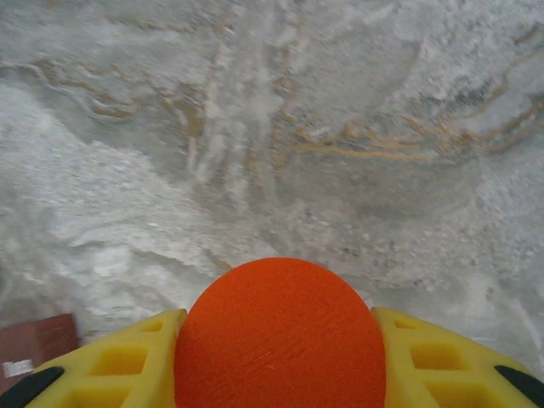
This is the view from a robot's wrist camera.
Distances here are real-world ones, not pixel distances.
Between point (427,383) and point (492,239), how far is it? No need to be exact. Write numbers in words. nine centimetres
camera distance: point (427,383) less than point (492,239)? yes
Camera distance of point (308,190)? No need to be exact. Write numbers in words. fifteen centimetres
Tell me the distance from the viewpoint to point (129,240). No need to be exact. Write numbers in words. seventeen centimetres
